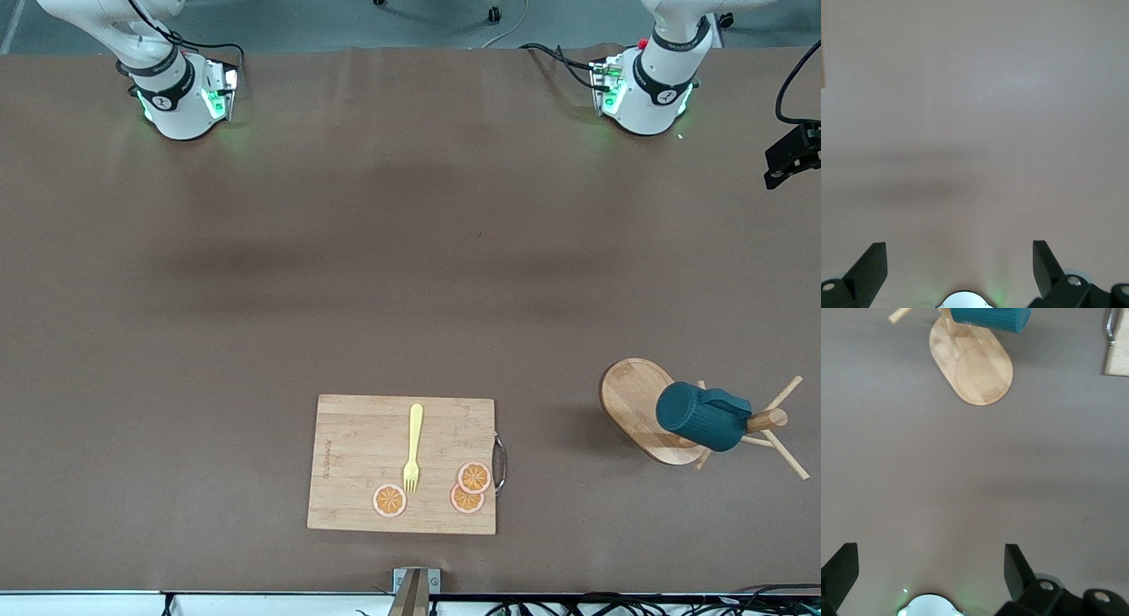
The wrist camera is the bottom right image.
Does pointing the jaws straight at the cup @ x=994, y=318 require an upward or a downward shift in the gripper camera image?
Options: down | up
up
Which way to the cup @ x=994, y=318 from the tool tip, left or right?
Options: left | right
right
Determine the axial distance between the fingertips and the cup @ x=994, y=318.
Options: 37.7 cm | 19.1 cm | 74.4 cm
19.1 cm
